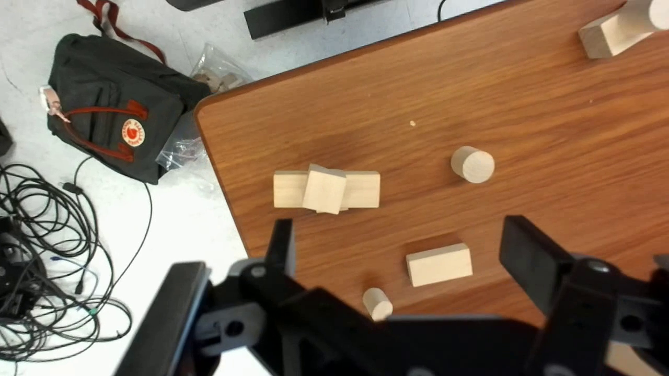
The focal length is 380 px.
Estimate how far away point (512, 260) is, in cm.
15.2
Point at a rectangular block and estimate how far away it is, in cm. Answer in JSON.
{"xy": [440, 266], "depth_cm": 38.3}
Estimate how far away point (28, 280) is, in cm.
110.2
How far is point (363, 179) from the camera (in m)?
0.34
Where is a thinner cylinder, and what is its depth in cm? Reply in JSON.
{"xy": [378, 304], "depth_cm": 38.7}
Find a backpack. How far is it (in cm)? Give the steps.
Pixel: (115, 99)
Edge pixels: (51, 73), (172, 133)
Size in pixels = sqrt((172 - 51)**2 + (133 - 73)**2) = 135 px
Actual size ~ 29.5 cm
Distance from the camera = focal length * actual size / size in pixels = 380 * 29.5 / 135 = 83.0 cm
